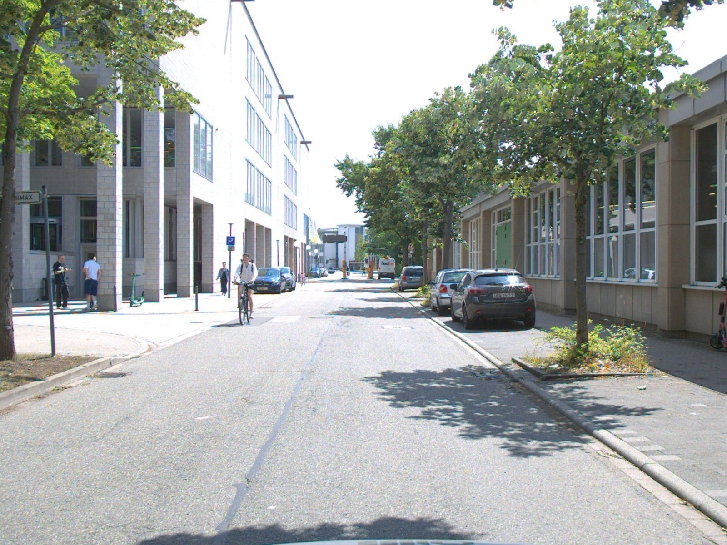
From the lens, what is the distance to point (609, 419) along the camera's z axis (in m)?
7.47

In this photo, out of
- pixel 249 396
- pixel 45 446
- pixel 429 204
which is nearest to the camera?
pixel 45 446

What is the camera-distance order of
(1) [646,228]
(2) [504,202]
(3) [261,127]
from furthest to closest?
(3) [261,127]
(2) [504,202]
(1) [646,228]

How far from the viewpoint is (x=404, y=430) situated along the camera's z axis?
23.1 ft

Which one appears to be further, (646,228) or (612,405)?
(646,228)

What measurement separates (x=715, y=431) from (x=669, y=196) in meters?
9.22

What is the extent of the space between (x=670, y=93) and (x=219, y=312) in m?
19.2

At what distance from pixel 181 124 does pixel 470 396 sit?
29.6 metres

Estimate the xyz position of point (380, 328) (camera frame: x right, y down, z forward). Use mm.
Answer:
(428, 1366, 18922)

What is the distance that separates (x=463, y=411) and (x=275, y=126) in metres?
65.0

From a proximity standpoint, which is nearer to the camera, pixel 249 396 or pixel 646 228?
pixel 249 396

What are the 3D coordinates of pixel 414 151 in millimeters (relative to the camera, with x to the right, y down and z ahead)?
(1953, -4445, 28323)

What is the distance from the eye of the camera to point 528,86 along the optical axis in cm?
1008

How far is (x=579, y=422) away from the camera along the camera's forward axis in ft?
24.9

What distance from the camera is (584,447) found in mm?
6497

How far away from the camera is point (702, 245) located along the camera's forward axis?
586 inches

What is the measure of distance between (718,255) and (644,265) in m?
4.06

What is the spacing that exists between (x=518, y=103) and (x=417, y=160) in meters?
20.0

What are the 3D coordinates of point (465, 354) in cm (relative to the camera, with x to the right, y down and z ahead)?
(188, 145, 1349)

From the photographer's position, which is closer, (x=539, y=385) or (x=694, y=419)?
(x=694, y=419)

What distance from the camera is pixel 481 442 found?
6730 mm

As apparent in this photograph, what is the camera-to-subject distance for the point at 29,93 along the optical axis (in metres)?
12.7

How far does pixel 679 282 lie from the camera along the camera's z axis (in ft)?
48.9
